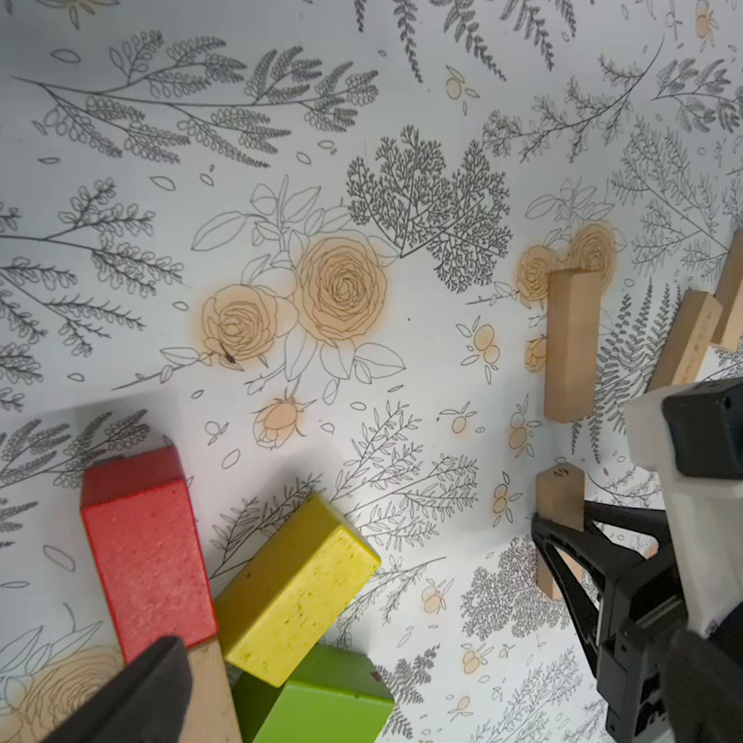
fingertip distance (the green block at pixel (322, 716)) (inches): 5.5
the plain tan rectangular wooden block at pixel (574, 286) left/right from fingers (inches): right by 3.1
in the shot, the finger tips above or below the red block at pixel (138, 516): below
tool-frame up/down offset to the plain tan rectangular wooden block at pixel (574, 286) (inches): up by 0.6
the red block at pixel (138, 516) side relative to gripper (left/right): left
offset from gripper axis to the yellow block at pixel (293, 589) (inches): left by 1.8, then down by 2.3
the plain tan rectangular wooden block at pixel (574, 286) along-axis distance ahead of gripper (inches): 6.9
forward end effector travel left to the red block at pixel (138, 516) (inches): 2.1
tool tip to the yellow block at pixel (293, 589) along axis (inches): 2.6
